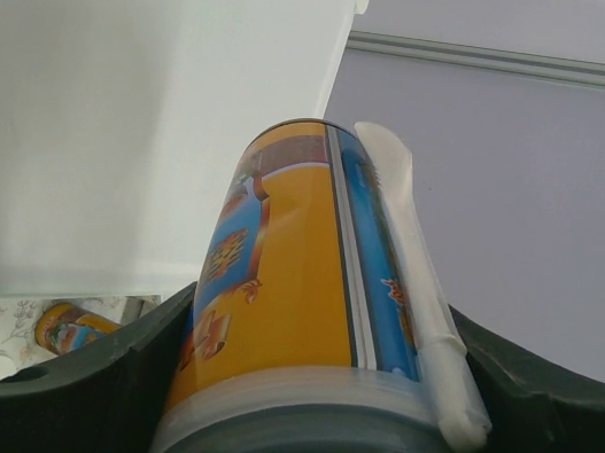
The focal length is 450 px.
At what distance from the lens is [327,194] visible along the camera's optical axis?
0.114 m

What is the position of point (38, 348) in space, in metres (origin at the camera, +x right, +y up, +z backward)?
(-0.345, -0.159, -0.587)

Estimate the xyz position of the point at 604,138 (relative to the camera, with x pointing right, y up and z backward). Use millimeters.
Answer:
(522, 153, -747)

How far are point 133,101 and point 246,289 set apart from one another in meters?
0.161

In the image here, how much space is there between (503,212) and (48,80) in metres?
0.775

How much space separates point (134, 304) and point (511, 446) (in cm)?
75.1

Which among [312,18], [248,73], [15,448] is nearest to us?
[15,448]

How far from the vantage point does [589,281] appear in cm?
74.2

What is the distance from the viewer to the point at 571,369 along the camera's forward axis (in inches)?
29.25

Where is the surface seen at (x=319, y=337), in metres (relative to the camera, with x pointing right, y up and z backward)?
(0.003, -0.020, -0.078)

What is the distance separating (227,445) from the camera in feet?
0.216

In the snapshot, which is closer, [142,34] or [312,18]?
[142,34]

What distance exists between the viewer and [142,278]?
0.258m

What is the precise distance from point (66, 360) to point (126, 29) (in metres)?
0.169

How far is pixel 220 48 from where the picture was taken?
0.874 ft

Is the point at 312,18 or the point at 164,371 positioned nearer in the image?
the point at 164,371

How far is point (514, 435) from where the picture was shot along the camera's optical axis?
6.1cm

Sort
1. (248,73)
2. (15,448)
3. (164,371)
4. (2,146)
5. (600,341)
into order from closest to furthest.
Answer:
(15,448)
(164,371)
(2,146)
(248,73)
(600,341)

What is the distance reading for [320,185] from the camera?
0.385ft

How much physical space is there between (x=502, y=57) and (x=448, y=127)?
15.3 centimetres

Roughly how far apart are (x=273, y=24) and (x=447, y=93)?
61.6cm

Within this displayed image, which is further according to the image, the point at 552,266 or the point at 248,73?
the point at 552,266

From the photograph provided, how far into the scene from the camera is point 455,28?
0.757m
